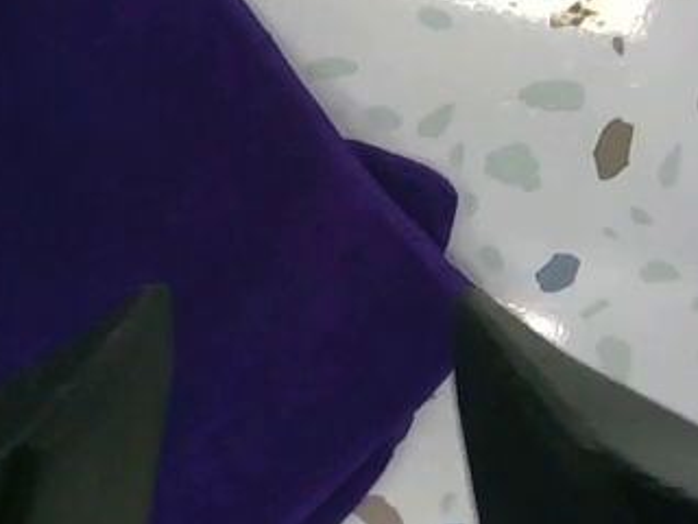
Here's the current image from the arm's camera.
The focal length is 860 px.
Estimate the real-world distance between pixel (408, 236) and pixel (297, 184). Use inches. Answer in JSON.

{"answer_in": 1.6}

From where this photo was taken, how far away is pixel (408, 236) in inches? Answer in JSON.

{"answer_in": 11.2}

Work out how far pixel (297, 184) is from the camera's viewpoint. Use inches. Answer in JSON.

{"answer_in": 11.1}

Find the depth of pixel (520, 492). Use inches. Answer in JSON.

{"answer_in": 4.1}

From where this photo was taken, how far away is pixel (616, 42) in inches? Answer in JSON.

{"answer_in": 11.0}

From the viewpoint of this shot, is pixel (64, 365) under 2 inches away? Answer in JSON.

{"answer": false}

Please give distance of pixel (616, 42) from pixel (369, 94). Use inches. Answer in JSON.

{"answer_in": 3.2}

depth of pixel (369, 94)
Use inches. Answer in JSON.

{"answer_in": 11.1}

